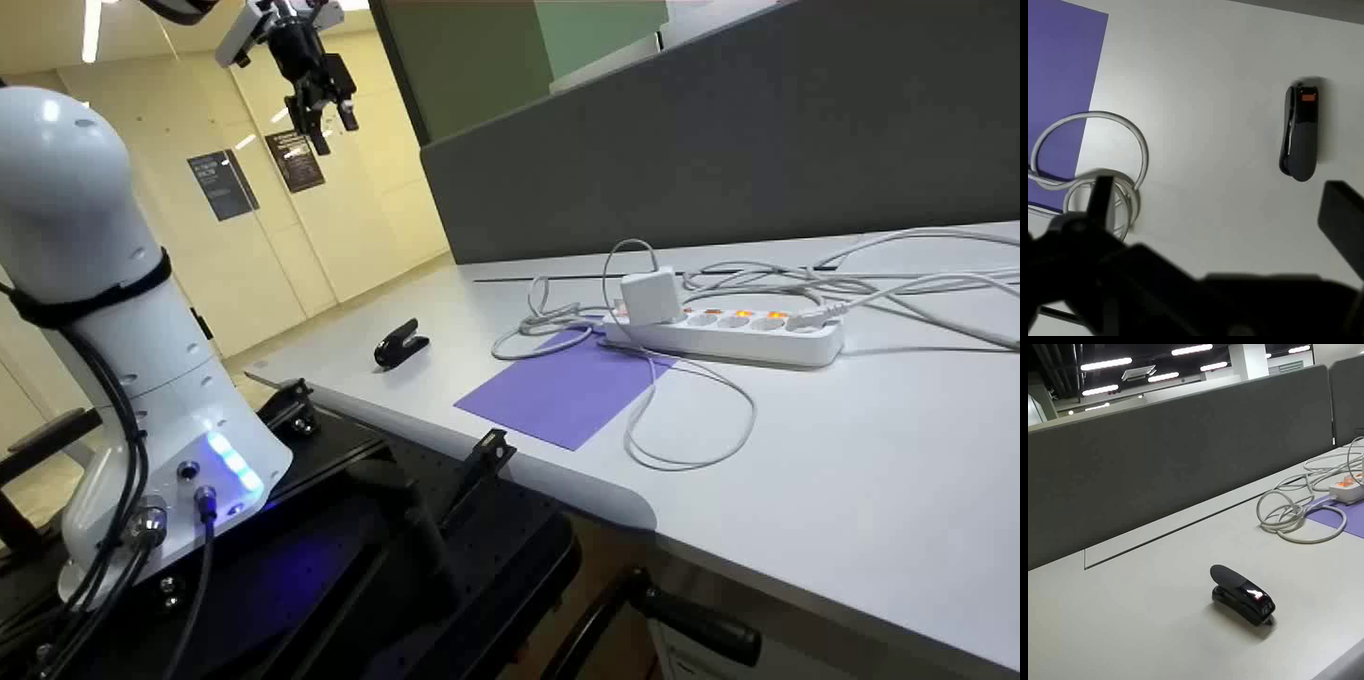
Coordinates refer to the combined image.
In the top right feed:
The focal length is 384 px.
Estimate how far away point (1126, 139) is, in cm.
59.4
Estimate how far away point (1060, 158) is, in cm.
61.7
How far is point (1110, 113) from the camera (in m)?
0.59
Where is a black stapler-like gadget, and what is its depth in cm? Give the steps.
Pixel: (1303, 134)
Edges: (1296, 180), (1306, 84)
Apparent size = √((1306 - 1296)² + (180 - 84)²) = 97 px
Physical size ≈ 12.8 cm
Distance = focal length × physical size / apparent size = 384 × 12.8 / 97 = 50.7 cm
